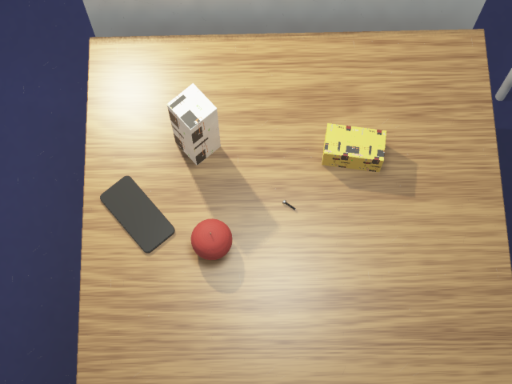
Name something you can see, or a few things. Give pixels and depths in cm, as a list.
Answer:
- box [194, 124]: 169.5 cm

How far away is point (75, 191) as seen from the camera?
8.720 feet

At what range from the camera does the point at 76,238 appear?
2613 mm

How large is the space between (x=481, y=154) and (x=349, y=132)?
0.951ft

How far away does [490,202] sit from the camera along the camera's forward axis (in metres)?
1.855

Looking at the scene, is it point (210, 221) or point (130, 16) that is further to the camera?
point (130, 16)

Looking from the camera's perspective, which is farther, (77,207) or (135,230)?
(77,207)

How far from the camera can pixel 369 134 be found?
182.8 cm

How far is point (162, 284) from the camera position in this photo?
5.910 feet

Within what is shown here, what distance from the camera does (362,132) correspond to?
1.829m

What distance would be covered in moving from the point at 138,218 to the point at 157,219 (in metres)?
0.038

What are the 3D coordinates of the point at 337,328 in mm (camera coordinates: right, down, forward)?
(159, 267, 1774)

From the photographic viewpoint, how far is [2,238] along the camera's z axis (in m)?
2.613

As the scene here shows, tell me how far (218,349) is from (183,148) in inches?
16.39

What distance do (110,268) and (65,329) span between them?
2.602 feet

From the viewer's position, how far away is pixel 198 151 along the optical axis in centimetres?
181.9

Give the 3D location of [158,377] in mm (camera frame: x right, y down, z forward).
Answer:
(-188, 356, 1744)
